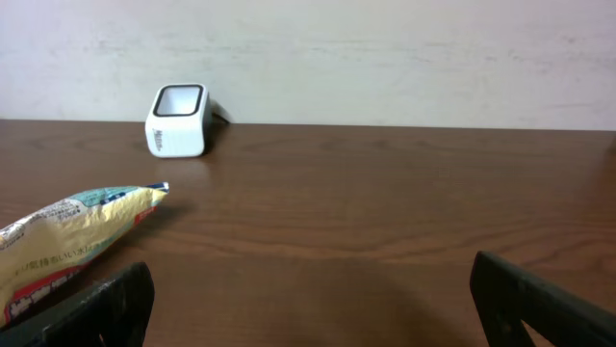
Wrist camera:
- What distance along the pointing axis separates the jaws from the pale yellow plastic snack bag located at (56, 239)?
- 13.2 cm.
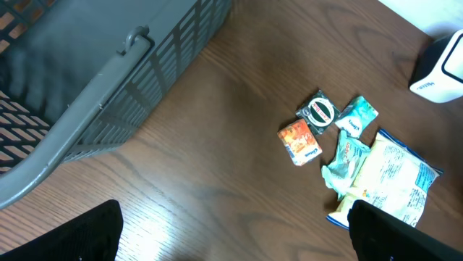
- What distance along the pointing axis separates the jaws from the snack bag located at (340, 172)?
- 28.9 cm.
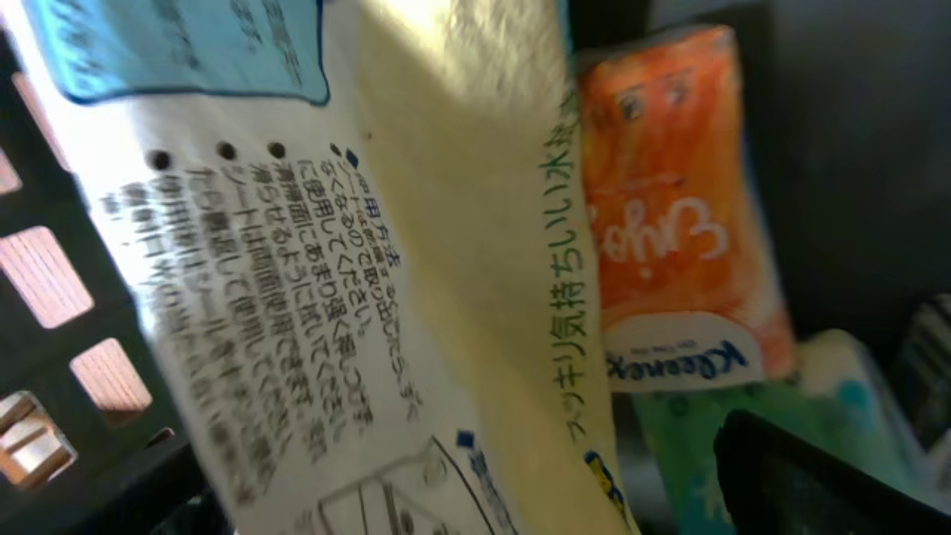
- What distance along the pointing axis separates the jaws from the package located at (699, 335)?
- 1.3 cm.
